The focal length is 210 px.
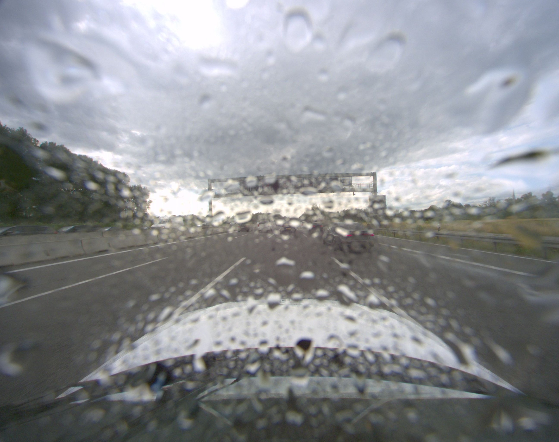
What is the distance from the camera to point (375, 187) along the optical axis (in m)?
33.2

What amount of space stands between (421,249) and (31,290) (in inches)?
579

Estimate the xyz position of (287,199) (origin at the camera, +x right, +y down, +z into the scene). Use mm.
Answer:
(635, -3235, 33621)

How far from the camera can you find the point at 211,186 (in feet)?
112

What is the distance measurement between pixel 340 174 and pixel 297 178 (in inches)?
273

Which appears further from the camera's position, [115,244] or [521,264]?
[115,244]

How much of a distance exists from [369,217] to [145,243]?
29731 millimetres

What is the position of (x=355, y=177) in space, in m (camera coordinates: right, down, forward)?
(11.50, -6.56, 33.12)

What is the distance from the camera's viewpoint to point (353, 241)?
931cm

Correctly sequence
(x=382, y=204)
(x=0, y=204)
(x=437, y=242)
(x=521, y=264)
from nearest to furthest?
(x=521, y=264)
(x=437, y=242)
(x=382, y=204)
(x=0, y=204)

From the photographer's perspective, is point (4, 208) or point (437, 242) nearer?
point (437, 242)

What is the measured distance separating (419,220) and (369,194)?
36640 millimetres

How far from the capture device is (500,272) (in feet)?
20.2

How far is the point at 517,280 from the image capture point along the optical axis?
516 centimetres

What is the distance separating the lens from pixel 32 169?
7813 centimetres

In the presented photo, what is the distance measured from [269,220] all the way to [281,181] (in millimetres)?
7491

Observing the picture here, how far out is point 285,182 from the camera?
33729mm

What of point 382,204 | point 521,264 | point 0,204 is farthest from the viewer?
point 0,204

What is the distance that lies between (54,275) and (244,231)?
2575 centimetres

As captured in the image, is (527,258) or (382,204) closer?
(527,258)

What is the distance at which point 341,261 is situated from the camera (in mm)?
8963

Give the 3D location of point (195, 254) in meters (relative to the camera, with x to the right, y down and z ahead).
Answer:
(-4.44, 1.71, 10.58)

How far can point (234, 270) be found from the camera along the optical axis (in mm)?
6862
